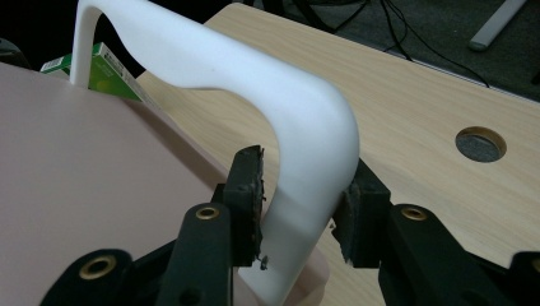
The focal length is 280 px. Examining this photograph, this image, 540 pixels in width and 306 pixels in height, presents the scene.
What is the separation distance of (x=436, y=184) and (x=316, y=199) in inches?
11.24

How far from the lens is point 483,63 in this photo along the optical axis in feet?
3.673

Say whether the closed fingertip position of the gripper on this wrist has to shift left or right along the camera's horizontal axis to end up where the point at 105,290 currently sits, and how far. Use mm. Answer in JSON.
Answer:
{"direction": "left", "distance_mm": 39}

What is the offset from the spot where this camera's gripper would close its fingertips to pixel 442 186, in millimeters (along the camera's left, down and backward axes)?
(-183, 31, -193)

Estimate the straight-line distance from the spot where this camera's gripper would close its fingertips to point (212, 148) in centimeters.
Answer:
31.5

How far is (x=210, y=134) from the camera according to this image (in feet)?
1.398

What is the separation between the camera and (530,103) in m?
0.331

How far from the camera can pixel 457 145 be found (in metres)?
0.329

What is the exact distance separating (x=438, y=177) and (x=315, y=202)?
11.39 inches

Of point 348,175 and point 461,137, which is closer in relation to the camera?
point 348,175

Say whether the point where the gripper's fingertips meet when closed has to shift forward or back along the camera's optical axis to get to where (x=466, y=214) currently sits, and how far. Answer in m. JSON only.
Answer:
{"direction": "forward", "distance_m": 0.173}

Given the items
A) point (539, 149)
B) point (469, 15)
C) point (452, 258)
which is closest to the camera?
point (452, 258)

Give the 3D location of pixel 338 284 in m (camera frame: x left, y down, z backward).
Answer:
(-0.070, 0.135, -0.281)

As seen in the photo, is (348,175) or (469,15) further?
(469,15)

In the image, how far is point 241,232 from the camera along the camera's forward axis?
0.255 ft

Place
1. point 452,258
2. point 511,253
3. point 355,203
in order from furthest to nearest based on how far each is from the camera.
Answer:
point 511,253 > point 355,203 > point 452,258

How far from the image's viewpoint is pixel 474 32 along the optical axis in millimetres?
1205

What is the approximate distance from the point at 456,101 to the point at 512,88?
0.970m

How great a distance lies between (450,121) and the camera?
13.51 inches

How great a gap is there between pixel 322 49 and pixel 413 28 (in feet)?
3.642

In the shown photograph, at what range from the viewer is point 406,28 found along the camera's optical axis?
131.7 centimetres

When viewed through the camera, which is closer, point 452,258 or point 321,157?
point 452,258

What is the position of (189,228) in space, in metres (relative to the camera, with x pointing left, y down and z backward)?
(0.019, 0.018, -0.064)

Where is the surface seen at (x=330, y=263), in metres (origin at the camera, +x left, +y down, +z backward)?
(-0.065, 0.117, -0.293)

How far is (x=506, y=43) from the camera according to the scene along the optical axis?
113.7 centimetres

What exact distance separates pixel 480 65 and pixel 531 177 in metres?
1.081

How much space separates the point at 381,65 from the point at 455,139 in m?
0.154
